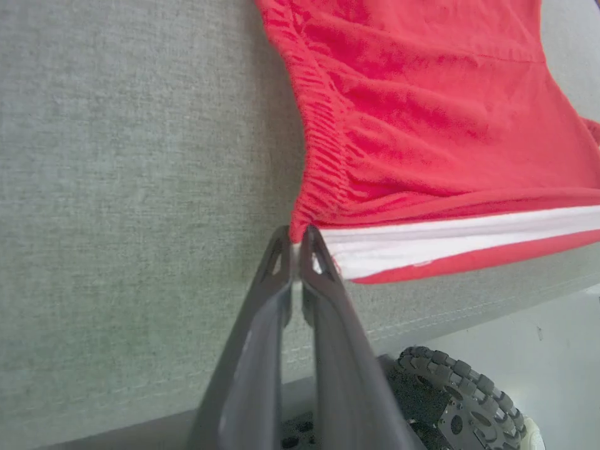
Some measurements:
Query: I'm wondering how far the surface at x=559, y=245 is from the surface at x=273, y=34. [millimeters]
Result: 222 mm
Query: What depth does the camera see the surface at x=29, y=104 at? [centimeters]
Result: 8.9 cm
